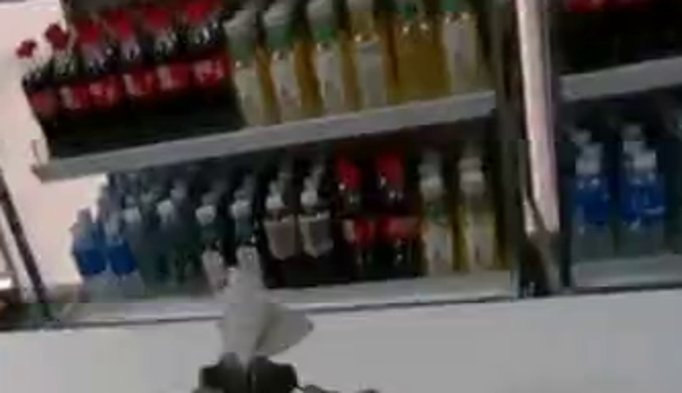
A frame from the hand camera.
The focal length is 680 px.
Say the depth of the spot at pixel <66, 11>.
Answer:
Approx. 1529 mm.
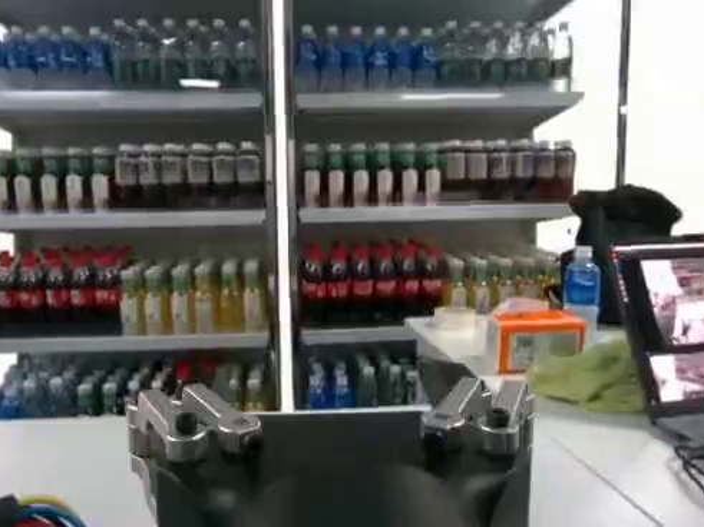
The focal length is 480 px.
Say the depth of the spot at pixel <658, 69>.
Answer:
Approx. 2014 mm.
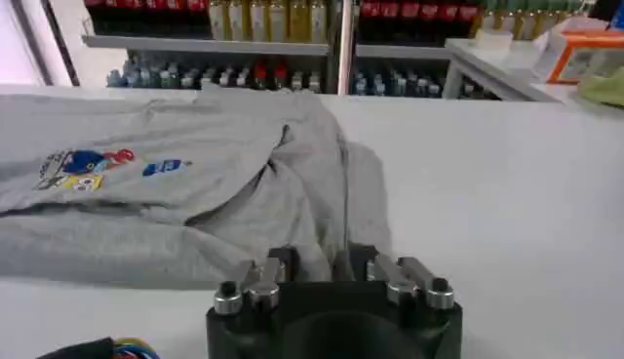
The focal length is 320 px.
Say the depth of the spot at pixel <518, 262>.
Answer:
Approx. 245 mm.
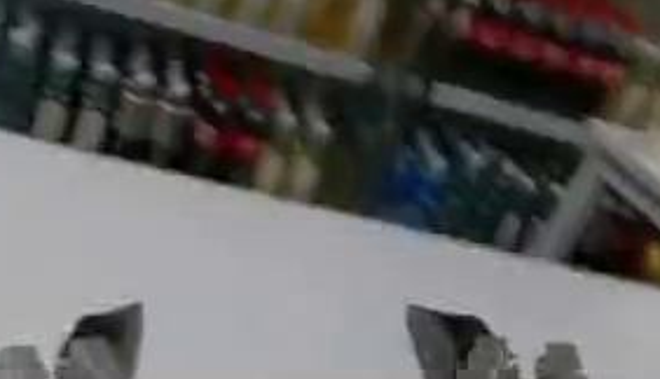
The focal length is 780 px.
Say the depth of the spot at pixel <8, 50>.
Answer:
Approx. 1261 mm.
